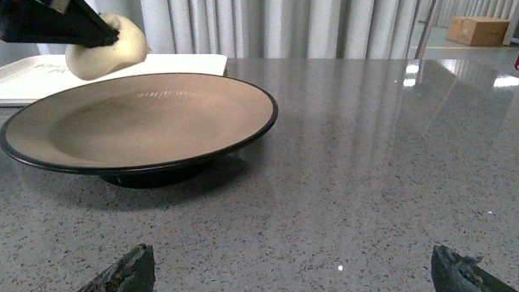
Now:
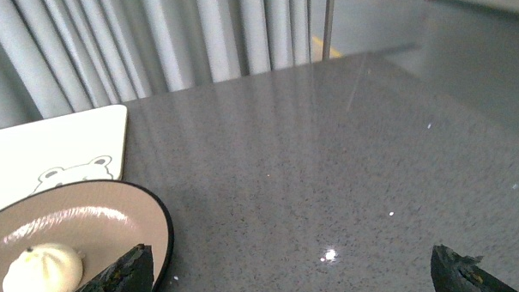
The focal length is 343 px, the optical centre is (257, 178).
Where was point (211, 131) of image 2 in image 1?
[303, 86]
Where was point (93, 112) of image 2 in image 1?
[195, 55]
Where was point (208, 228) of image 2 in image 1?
[296, 140]
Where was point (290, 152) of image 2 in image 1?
[382, 109]
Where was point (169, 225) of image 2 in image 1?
[272, 106]
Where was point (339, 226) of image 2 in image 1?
[433, 161]
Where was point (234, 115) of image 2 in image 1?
[326, 80]
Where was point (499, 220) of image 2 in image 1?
out of view
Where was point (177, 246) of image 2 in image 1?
[265, 145]
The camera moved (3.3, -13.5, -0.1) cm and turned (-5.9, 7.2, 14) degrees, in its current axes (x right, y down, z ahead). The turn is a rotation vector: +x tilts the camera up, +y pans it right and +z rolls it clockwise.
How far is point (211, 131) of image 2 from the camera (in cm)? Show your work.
In image 1: (303, 86)
Lens distortion: small
Corrected for the turn = (303, 86) rotated by (5.9, -7.2, -14) degrees = (232, 44)
Disparity in y = 44 - 131 = -87 px
Pixels from centre = 44 - 178 = -134 px
Depth = (focal length · move down - pixels from centre · move ahead) / disparity = (343 · (-13.5) - (-134) · (-0.1)) / (-87) = (-4630.5 - 13.4) / (-87) = -4643.9 / (-87) = 53.4 cm
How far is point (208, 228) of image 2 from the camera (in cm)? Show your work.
In image 1: (296, 140)
Lens distortion: small
Corrected for the turn = (296, 140) rotated by (5.9, -7.2, -14) degrees = (239, 101)
Disparity in y = 101 - 228 = -127 px
Pixels from centre = 101 - 178 = -77 px
Depth = (focal length · move down - pixels from centre · move ahead) / disparity = (343 · (-13.5) - (-77) · (-0.1)) / (-127) = (-4630.5 - 7.7) / (-127) = -4638.2 / (-127) = 36.5 cm
